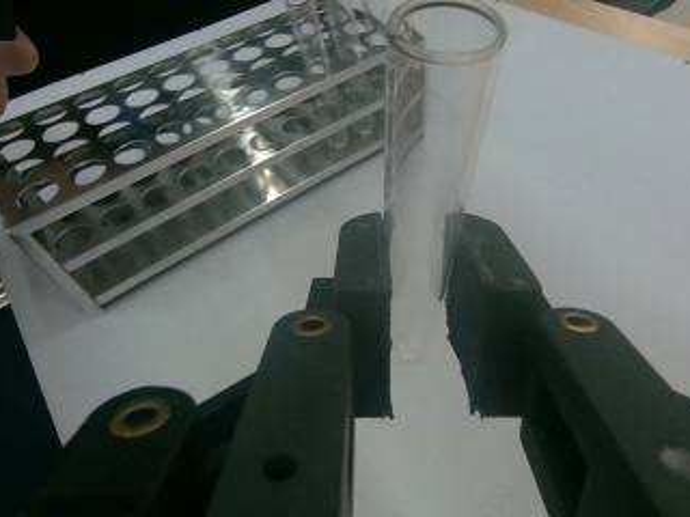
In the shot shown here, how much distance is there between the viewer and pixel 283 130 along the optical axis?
0.939 ft

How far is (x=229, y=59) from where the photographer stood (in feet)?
0.97

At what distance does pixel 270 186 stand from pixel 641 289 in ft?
0.72

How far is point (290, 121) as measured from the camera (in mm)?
289

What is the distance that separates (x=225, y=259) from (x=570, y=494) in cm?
24.9

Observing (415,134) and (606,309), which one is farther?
(606,309)

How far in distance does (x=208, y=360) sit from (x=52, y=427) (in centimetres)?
9.0

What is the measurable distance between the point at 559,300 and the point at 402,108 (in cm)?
20.0

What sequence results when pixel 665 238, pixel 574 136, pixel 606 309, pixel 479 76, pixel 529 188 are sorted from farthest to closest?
pixel 574 136 → pixel 529 188 → pixel 665 238 → pixel 606 309 → pixel 479 76

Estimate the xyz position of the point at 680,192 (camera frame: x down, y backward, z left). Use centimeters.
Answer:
(-4.0, -26.9, -20.5)

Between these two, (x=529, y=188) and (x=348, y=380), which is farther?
(x=529, y=188)

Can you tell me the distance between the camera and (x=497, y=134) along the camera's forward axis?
1.077 ft

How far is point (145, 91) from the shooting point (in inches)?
11.12

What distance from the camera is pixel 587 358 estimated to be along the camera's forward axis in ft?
0.20

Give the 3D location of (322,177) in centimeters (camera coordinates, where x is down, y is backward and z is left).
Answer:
(-5.3, -31.1, 1.4)

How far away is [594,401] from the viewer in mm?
54

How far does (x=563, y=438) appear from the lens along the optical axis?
6.5cm
